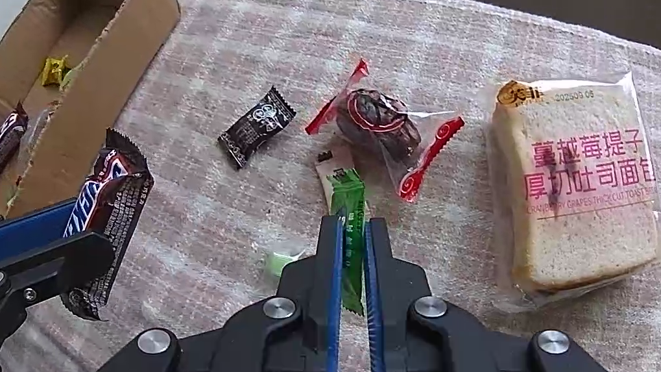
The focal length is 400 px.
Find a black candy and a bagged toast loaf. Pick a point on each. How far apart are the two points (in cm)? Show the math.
Black candy: pixel (257, 126), depth ≈ 24.2 cm
Bagged toast loaf: pixel (578, 191), depth ≈ 16.7 cm
Offset in the image plane ≈ 16.8 cm
Depth offset = 24.2 - 16.7 = 7.5 cm
Total distance = √(offset in the image plane² + depth offset²) = √(16.8² + 7.5²) = 18.4 cm
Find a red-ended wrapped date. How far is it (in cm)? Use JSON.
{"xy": [381, 123], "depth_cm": 20.3}
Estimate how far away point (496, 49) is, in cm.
25.2
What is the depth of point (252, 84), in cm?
26.9
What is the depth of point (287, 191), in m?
0.230
